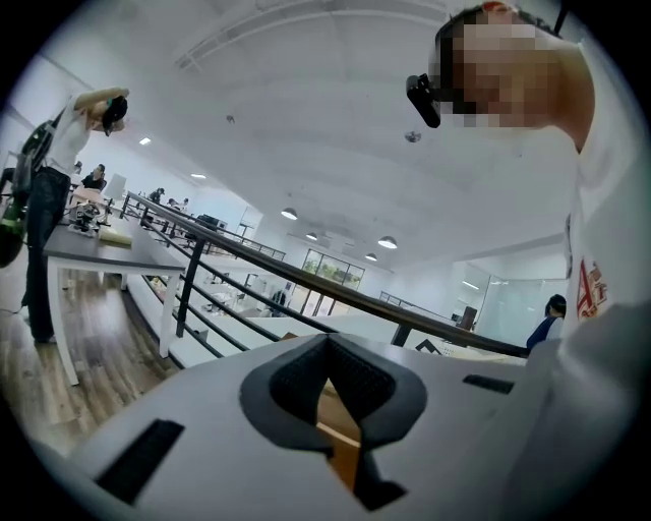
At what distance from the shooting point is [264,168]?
14.127 ft

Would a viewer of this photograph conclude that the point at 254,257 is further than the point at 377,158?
No

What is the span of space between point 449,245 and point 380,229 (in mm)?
3060

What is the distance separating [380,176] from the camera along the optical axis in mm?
3422

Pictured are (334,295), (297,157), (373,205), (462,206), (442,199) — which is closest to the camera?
(334,295)

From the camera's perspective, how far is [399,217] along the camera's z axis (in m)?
4.692

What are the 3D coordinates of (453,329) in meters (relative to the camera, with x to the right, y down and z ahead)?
(0.669, 0.364, 0.637)

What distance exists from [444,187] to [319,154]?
3.048 m

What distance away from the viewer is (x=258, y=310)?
7.896 meters

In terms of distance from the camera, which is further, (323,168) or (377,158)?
(323,168)

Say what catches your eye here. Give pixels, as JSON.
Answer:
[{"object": "person", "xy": [49, 193]}, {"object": "desk", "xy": [103, 252]}]

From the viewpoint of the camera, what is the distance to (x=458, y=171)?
2200mm

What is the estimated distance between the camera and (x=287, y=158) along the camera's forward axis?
392.9 cm

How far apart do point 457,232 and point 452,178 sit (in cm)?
116.3

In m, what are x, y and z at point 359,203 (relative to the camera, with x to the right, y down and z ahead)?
(1.118, -1.917, 4.904)

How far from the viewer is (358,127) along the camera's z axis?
2324 millimetres

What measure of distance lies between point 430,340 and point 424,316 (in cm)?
13.3

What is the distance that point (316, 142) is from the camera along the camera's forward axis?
305.9 cm
